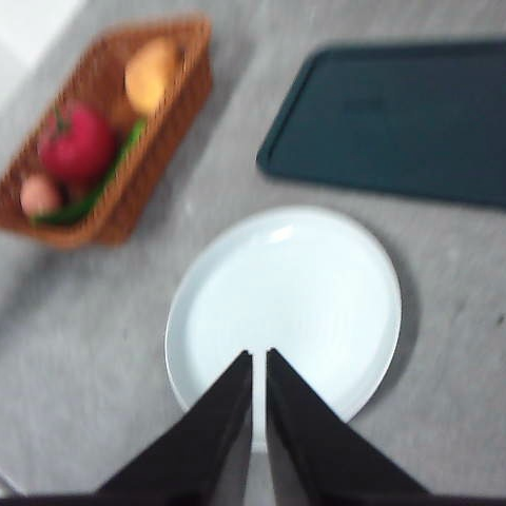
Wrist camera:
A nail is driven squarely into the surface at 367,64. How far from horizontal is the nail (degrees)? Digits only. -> 89
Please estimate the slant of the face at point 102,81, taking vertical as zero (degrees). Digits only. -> 4
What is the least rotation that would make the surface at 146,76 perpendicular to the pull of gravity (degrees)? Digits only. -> 28
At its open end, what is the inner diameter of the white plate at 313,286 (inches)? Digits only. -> 7
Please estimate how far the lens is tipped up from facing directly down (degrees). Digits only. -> 39
